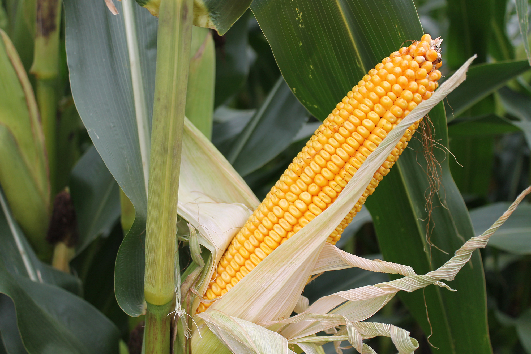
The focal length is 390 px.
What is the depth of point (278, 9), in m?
0.26
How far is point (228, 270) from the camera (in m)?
0.23
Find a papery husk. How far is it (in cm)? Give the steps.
Position in the image: (310, 242)
Edge pixels: (242, 318), (473, 57)
Apparent span = √((473 - 242)² + (318 - 57)²) = 349 px
Physical span ≈ 19.0 cm
Distance from the camera = focal length · physical span / apparent span = 390 · 19.0 / 349 = 21.2 cm
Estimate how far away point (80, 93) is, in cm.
26.1
